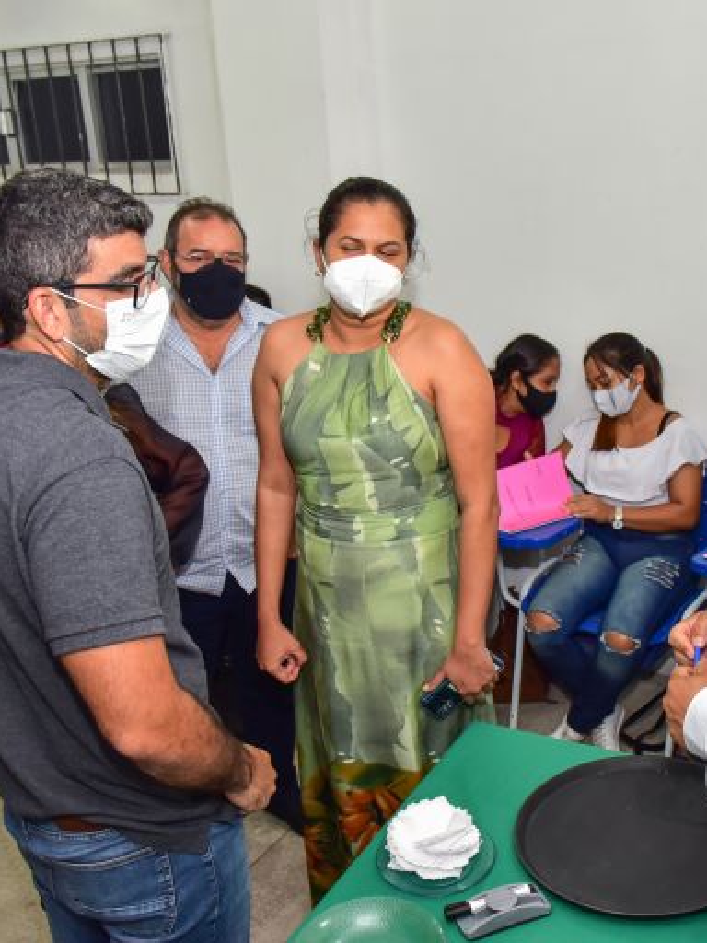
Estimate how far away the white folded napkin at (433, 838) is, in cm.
129.8
